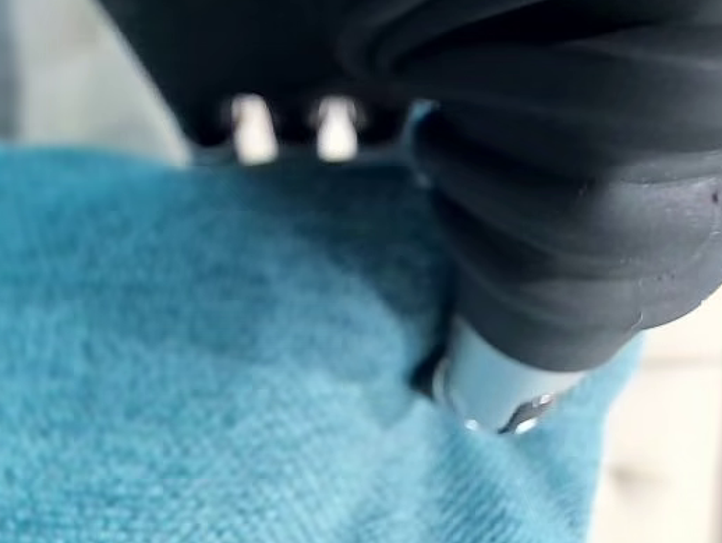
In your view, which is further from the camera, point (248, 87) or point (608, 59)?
point (248, 87)

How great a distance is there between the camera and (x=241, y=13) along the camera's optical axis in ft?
0.243

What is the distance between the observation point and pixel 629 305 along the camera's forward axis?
2.46 inches

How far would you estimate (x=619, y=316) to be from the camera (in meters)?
0.062

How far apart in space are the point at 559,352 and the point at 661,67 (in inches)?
1.49

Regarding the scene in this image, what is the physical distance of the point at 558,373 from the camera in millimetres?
69

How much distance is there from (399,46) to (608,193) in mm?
33

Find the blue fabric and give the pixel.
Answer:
[173,402]

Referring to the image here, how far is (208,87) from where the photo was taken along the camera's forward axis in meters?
0.089

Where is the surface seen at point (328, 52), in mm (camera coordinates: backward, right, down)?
(-82, -6, -39)

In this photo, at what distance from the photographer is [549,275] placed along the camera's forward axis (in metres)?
0.061

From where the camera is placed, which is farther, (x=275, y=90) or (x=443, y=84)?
(x=275, y=90)

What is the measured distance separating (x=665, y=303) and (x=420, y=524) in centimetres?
6.3

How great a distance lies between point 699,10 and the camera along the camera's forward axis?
0.044 m

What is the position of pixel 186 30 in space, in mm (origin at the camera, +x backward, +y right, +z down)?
(-78, -30, -41)

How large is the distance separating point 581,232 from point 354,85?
53 mm

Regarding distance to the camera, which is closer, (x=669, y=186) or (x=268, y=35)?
(x=669, y=186)

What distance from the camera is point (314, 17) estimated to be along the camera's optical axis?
0.073m
